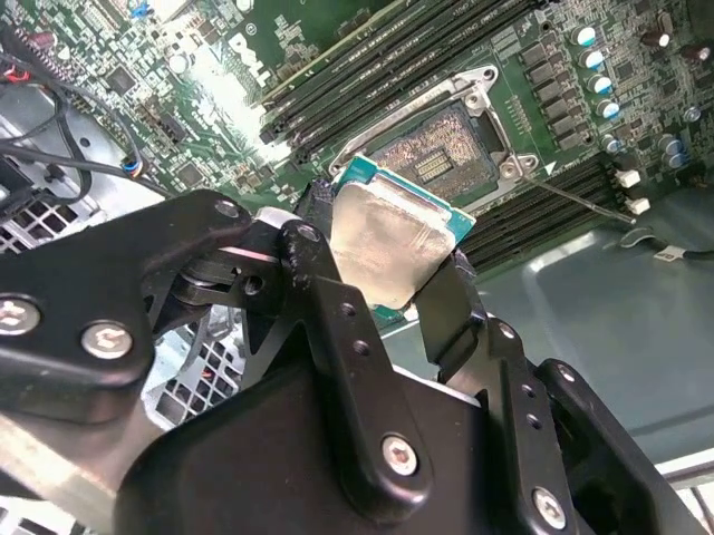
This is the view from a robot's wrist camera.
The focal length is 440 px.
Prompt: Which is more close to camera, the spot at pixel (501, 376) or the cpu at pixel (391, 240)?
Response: The spot at pixel (501, 376) is closest.

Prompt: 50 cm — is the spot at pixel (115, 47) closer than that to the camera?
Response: Yes

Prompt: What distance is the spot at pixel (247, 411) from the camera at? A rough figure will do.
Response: Somewhere near 6 cm.

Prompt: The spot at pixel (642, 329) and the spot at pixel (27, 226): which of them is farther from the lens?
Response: The spot at pixel (27, 226) is the more distant one.

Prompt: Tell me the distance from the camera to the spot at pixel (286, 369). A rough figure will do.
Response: 8 cm from the camera.

